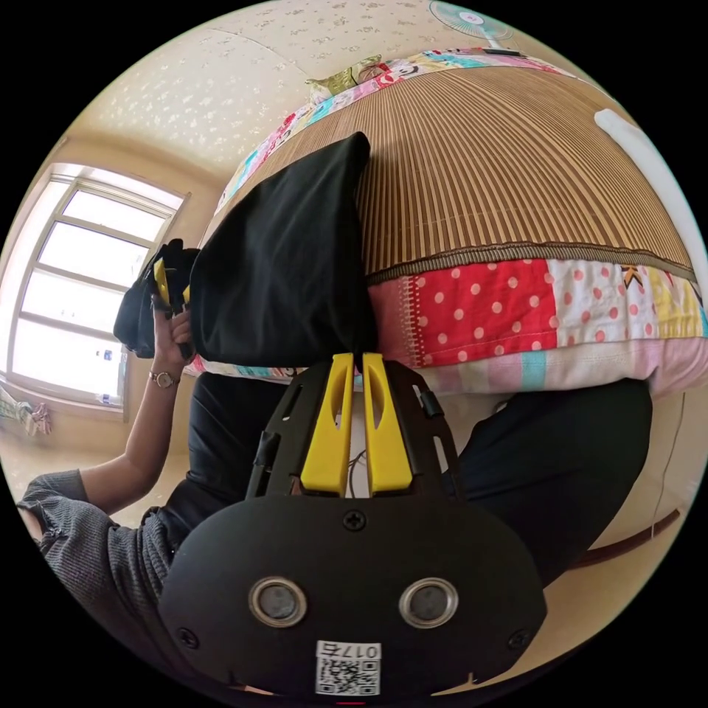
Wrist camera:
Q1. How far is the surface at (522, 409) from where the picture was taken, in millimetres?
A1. roughly 175 millimetres

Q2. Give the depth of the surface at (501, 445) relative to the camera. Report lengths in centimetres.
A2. roughly 17 centimetres

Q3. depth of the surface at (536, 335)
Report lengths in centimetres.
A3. roughly 13 centimetres

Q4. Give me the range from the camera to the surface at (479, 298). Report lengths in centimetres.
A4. roughly 15 centimetres

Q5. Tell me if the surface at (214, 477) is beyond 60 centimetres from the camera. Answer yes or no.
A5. no

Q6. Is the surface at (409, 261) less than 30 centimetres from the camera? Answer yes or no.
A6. yes

